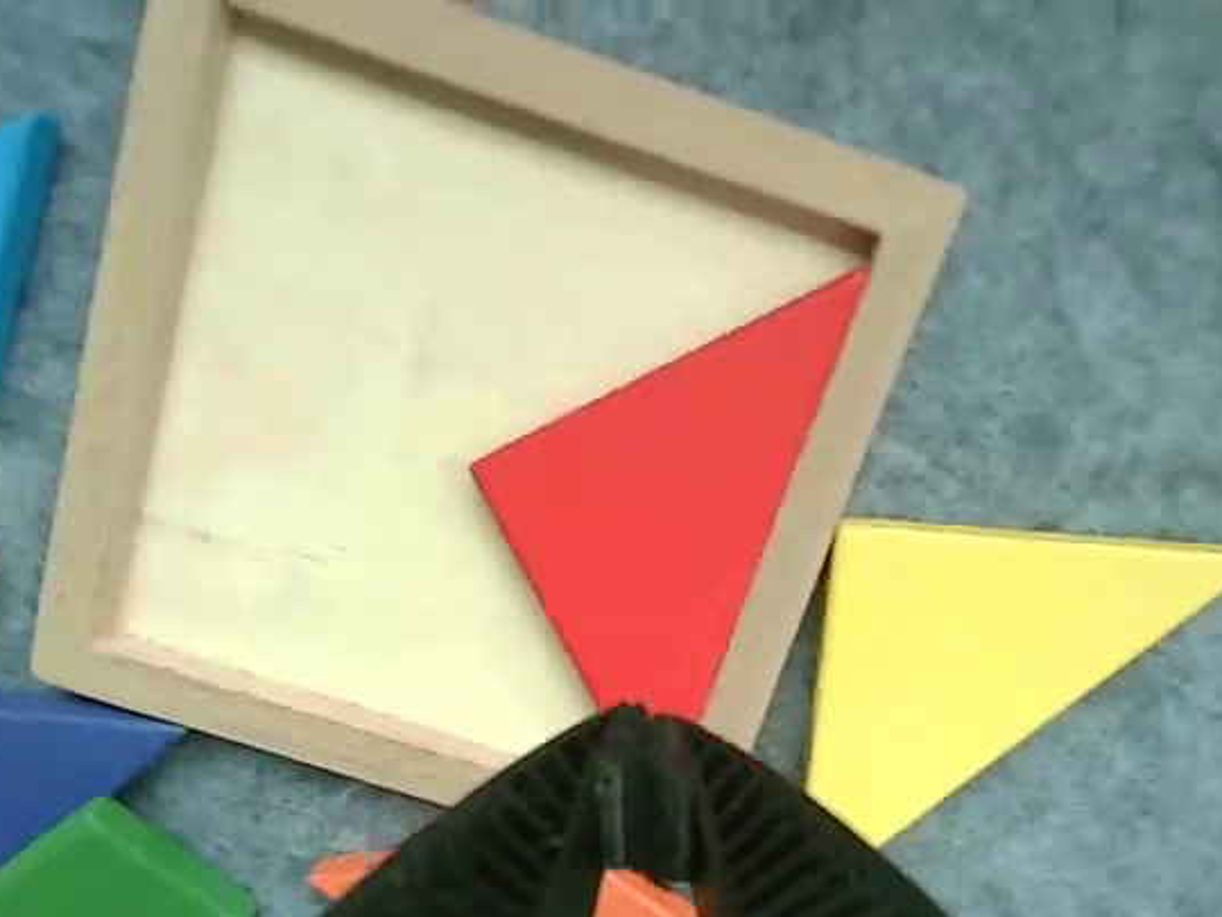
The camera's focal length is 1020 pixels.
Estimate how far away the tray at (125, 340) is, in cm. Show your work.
Physical size ≈ 12.1 cm
Edges: (349, 774), (573, 47)
Size in the image = sqrt((573 - 349)^2 + (774 - 47)^2) = 761 px
Distance = focal length * physical size / size in the image = 1020 * 12.1 / 761 = 16.2 cm
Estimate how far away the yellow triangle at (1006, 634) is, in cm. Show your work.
Physical size ≈ 3.9 cm
Edges: (925, 524), (1062, 710)
Size in the image = sqrt((1062 - 925)^2 + (710 - 524)^2) = 231 px
Distance = focal length * physical size / size in the image = 1020 * 3.9 / 231 = 17.2 cm
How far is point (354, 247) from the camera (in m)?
0.160
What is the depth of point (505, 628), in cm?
17.5
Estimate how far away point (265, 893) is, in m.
0.191
